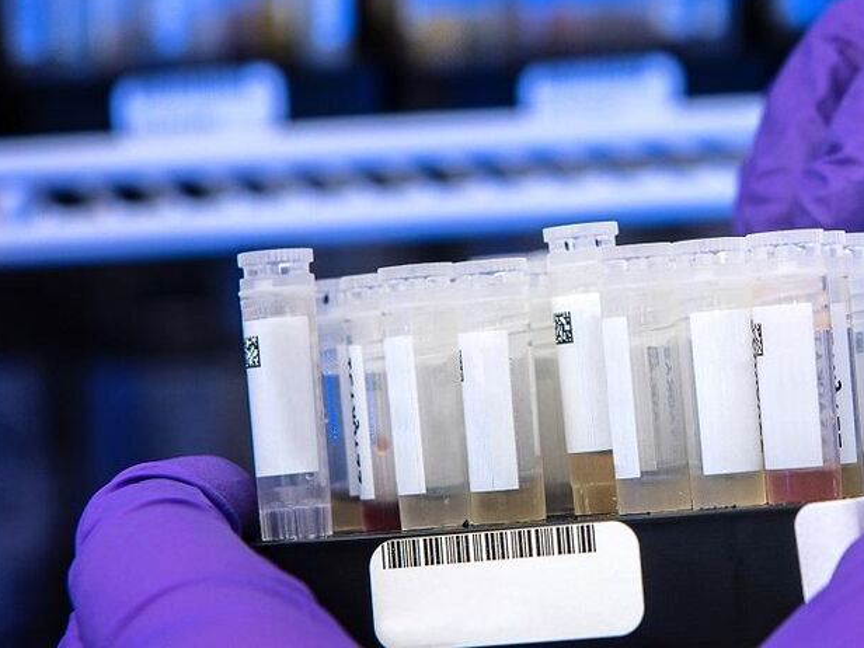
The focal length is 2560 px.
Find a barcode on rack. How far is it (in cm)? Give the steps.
Pixel: (488, 546)
Edge pixels: (380, 556), (595, 537)
Size in pixels = √((595 − 380)² + (556 − 537)²) = 216 px
Actual size ≈ 2.6 cm
Depth = focal length × actual size / size in pixels = 2560 × 2.6 / 216 = 30.8 cm
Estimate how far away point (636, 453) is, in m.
0.321
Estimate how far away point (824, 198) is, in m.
0.383
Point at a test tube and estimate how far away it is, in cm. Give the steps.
Pixel: (581, 356)
Edge pixels: (574, 226), (591, 512)
Size in pixels = √((591 − 574)² + (512 − 226)²) = 287 px
Actual size ≈ 3.7 cm
Depth = focal length × actual size / size in pixels = 2560 × 3.7 / 287 = 33.0 cm
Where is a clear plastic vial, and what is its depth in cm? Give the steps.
Pixel: (284, 393)
Edge pixels: (272, 251), (296, 537)
Size in pixels = √((296 − 272)² + (537 − 251)²) = 287 px
Actual size ≈ 3.7 cm
Depth = focal length × actual size / size in pixels = 2560 × 3.7 / 287 = 33.0 cm
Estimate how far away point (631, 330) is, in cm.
32.6
